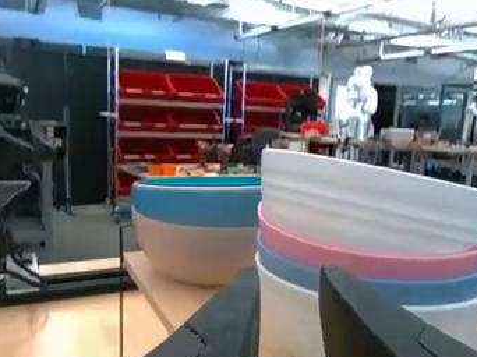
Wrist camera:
Operator: Distance the end effector must still advance to draw even with the top white bowl at 354,205? (Unit: centimeters) Number only.
Robot: 10.6
Operator: how far ahead of the gripper tips is the pink bowl at 367,265 along its axis
(Unit: centimeters) Number only.
Robot: 9.6
Operator: Before grasping the top white bowl at 354,205, should you move the gripper right?
Robot: yep
Operator: Where does the pink bowl at 367,265 sit laterally compared with the fingertips? (Unit: centimeters) Number only. Use signs: + is right.
Robot: 4.9
